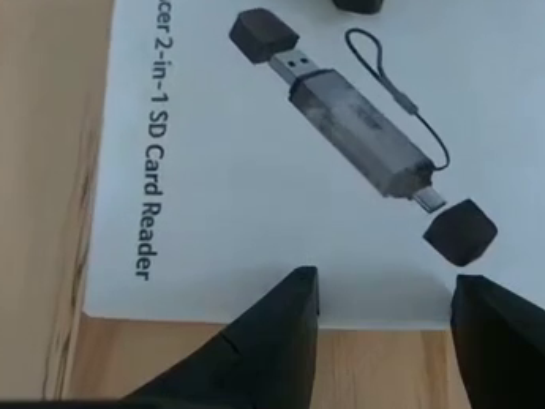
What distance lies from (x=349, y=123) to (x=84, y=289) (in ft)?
0.207

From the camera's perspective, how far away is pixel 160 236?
0.107 metres

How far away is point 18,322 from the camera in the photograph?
0.110 m

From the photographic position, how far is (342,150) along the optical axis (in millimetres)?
106

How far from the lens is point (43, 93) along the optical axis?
0.121 m

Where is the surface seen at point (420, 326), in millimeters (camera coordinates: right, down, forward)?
(30, 25, 103)

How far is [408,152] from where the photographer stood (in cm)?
10.7

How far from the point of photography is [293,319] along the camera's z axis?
82 millimetres

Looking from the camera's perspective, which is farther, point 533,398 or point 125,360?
point 125,360

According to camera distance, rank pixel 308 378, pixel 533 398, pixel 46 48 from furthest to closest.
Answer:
1. pixel 46 48
2. pixel 308 378
3. pixel 533 398

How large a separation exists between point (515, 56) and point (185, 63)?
0.073 m

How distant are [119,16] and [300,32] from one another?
0.041m

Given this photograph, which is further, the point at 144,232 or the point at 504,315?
the point at 144,232

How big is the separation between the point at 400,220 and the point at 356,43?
0.040 meters

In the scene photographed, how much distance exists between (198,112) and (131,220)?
0.026 meters

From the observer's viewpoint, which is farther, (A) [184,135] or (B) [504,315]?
(A) [184,135]

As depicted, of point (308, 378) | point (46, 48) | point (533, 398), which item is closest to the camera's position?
point (533, 398)

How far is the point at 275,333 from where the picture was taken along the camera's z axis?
0.076 meters

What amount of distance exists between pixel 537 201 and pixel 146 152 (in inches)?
3.27

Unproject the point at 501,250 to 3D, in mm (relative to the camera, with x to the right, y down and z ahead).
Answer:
(48, 10, 103)

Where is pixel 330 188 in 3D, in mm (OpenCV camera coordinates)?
(12, -3, 105)

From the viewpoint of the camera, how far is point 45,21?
0.126m

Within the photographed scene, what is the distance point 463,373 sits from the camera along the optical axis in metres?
0.092
